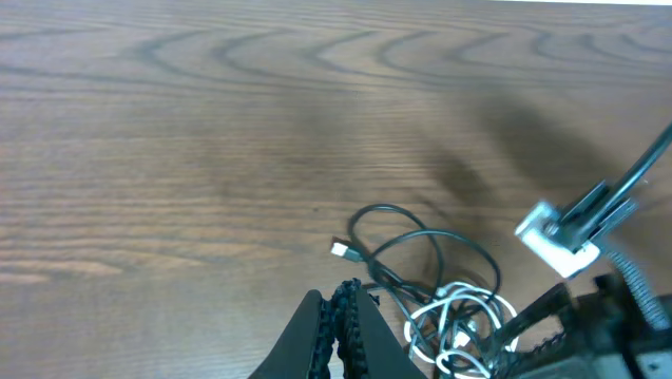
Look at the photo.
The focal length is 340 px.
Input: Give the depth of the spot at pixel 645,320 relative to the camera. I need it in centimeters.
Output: roughly 16.7 cm
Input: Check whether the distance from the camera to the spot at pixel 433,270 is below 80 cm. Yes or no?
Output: yes
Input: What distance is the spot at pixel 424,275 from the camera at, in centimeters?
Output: roughly 36.3 cm
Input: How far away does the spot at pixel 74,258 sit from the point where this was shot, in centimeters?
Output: roughly 32.0 cm
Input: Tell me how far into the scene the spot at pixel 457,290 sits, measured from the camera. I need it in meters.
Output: roughly 0.349 m
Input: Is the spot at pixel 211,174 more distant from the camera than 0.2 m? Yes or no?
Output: yes
